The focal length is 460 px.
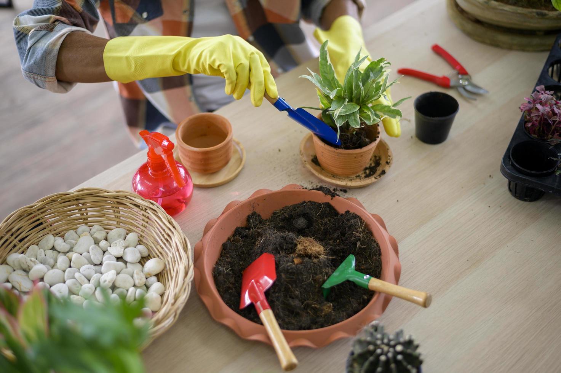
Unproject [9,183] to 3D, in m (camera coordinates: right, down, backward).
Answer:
(-1.14, -0.01, -1.95)

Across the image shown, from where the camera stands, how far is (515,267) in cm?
89

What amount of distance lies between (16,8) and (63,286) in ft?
8.28

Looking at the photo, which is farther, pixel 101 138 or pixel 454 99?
pixel 101 138

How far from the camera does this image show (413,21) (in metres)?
1.46

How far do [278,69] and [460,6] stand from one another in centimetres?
59

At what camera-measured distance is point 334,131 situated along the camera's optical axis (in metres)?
1.00

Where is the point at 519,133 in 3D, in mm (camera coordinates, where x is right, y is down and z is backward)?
(525, -117, -1017)

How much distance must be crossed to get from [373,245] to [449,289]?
16cm

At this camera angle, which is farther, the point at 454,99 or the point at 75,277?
the point at 454,99

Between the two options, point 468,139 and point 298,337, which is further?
point 468,139

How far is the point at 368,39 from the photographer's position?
140 cm

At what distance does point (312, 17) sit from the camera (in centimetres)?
144

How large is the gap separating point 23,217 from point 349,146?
0.66 m

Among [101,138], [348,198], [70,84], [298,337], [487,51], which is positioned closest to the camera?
[298,337]

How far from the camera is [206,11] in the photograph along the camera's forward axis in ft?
4.37

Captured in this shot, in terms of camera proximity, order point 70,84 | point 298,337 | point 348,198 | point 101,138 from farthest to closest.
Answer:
point 101,138, point 70,84, point 348,198, point 298,337

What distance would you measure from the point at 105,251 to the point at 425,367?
0.60m

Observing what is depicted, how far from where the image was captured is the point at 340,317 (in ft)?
2.51

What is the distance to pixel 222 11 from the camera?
1.35 meters

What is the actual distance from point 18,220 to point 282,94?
0.68 metres

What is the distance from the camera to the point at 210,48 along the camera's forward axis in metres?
0.97

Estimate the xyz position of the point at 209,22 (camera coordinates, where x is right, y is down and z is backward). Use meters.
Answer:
(-0.21, -0.48, -1.35)
